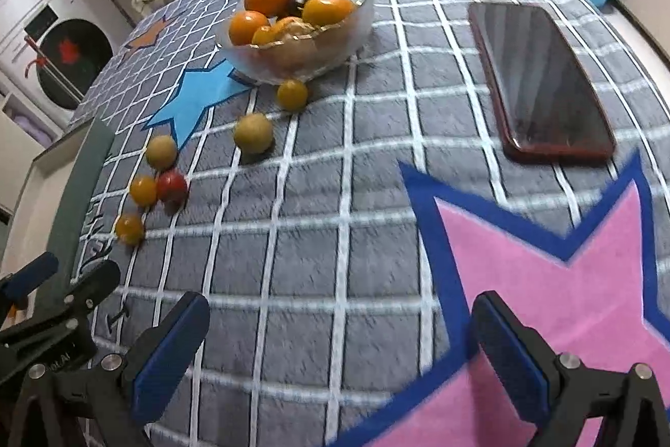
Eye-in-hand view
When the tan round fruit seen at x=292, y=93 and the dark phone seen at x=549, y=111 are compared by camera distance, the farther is the tan round fruit.
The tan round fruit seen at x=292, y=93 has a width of 21 mm.
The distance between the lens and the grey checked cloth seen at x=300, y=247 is 157 mm.
